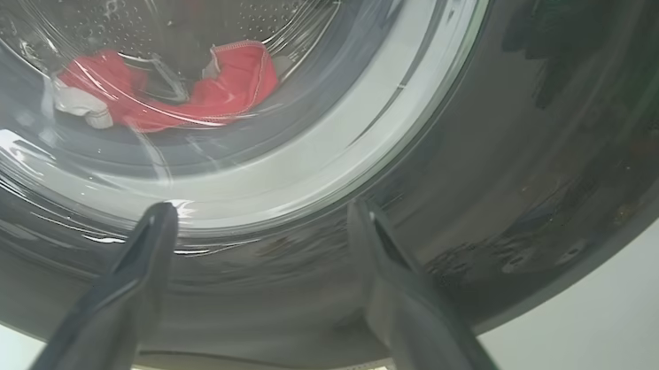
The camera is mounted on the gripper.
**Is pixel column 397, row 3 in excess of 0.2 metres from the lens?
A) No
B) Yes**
B)

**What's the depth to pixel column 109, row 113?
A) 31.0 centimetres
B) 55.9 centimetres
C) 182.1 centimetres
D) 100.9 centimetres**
A)

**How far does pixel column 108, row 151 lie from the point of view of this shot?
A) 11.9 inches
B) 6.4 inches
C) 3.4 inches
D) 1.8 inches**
A)

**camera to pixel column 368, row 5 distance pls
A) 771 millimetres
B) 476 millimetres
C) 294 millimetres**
C)

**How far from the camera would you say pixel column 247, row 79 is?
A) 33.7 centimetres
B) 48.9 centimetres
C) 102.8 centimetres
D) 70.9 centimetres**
A)

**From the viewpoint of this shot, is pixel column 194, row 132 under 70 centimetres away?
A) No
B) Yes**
B)

